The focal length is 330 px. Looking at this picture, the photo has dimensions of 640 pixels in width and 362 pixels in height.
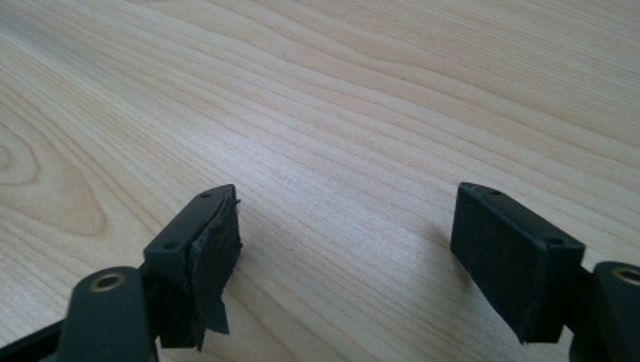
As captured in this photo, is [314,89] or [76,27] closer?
[314,89]

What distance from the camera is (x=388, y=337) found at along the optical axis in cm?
10.2

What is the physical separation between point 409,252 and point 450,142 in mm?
49

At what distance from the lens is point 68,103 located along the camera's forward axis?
0.140m

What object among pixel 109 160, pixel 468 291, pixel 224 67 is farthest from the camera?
pixel 224 67

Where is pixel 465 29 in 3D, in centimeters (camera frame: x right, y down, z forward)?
(7.3, -7.5, 16.2)

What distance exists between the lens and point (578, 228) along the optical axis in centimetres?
11.8

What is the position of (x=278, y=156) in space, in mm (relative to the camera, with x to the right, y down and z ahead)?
(-16, -10, 130)

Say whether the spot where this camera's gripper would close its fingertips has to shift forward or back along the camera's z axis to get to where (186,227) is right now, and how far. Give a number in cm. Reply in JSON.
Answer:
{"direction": "back", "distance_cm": 4.2}

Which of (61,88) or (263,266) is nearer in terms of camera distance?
(263,266)

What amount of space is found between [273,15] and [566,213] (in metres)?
0.157

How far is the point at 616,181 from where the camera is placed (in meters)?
0.126

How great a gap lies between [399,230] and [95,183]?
0.116 meters

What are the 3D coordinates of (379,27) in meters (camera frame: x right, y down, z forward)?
(0.030, -0.076, 0.163)

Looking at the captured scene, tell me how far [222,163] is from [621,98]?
0.173 m

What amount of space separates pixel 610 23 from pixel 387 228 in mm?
164

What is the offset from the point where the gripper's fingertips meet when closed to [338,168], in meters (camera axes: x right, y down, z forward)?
(-0.001, -0.011, 0.016)

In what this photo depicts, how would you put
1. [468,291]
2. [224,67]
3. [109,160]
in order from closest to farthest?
[468,291] < [109,160] < [224,67]

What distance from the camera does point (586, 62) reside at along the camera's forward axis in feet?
0.502

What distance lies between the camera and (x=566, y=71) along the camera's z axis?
0.492 feet

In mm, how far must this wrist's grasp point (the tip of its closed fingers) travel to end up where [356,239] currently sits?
15

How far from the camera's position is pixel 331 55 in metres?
0.153

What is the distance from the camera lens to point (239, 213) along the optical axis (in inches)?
4.78

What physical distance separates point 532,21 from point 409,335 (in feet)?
0.539

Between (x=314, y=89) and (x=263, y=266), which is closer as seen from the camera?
(x=263, y=266)

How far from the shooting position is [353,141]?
13.3 centimetres

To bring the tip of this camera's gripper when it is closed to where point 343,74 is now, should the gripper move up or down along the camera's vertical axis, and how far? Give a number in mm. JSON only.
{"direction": "up", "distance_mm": 54}
